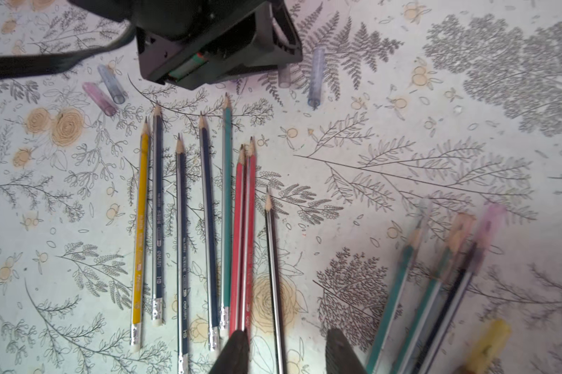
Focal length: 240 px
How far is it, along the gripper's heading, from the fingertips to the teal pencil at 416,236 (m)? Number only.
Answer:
0.078
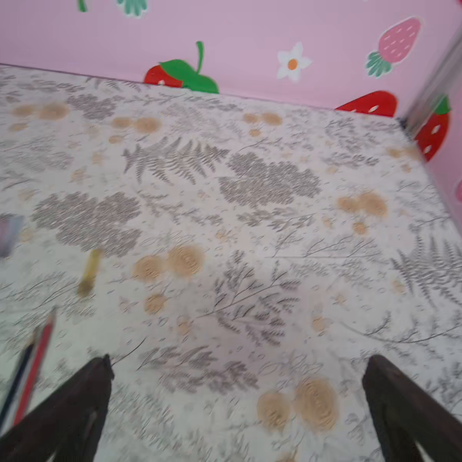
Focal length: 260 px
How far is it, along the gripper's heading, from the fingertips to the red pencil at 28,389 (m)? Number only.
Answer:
0.071
